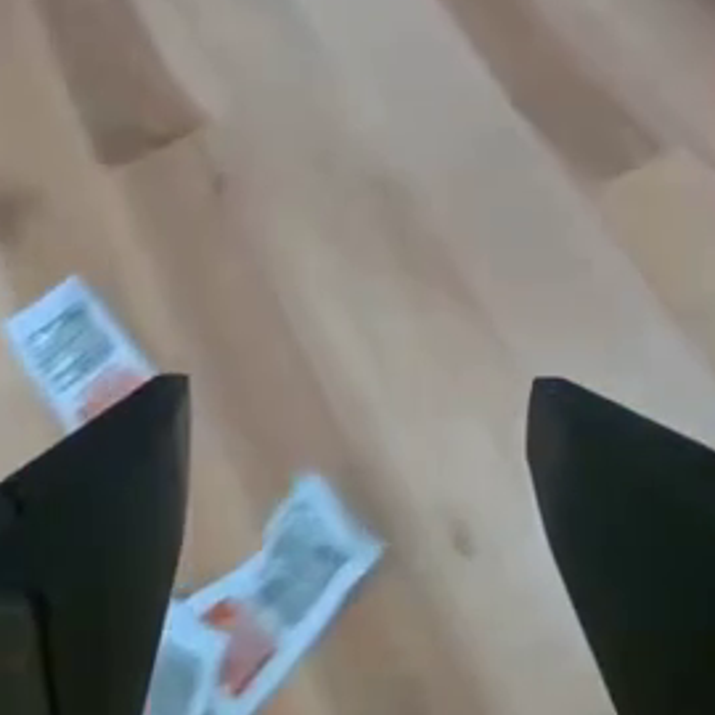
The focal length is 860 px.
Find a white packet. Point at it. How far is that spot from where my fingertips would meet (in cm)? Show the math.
Where the fingertips would meet: at (363, 408), depth ~ 10.9 cm
White packet: at (274, 602), depth ~ 22.4 cm
Forward = object depth - fingertip depth = 22.4 - 10.9 = 11.5 cm
Right of the fingertips ~ -1.2 cm
Down from the fingertips ~ 7.0 cm
Total distance = sqrt(forward**2 + right**2 + down**2) = sqrt(11.5**2 + (-1.2)**2 + 7.0**2) = 13.5 cm
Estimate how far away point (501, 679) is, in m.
0.21
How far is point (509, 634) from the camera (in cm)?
21.2
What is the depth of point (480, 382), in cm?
24.2
